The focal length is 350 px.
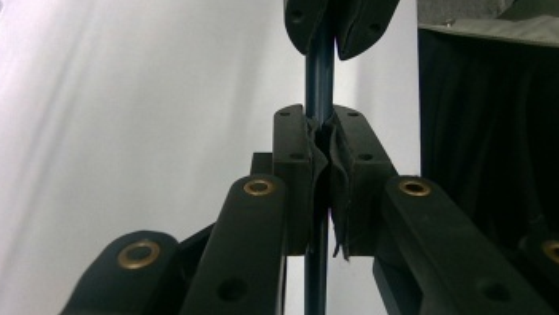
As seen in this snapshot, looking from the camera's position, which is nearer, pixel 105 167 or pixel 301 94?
pixel 105 167

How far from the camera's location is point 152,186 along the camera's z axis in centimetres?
15.3

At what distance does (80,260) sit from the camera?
0.459 feet

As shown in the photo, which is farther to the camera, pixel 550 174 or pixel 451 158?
pixel 451 158

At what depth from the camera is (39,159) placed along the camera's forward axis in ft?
0.495

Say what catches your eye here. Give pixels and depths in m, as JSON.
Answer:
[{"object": "dark blue handle", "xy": [320, 78], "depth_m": 0.083}]

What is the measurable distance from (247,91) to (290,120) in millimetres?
102

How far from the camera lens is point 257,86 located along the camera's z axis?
0.577 feet

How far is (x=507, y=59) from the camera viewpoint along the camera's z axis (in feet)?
0.873

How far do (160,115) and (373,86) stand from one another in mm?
111

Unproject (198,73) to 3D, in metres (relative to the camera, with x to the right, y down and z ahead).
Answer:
(-0.041, -0.042, 0.174)

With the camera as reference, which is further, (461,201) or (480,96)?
(480,96)

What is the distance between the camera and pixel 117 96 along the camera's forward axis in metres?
0.165

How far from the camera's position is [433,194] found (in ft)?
0.165

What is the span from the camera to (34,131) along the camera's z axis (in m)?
0.155

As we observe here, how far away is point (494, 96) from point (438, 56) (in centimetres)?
6.5

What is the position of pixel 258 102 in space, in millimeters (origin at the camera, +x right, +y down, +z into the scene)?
(-10, -28, 173)

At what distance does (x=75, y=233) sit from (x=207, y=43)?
108 mm
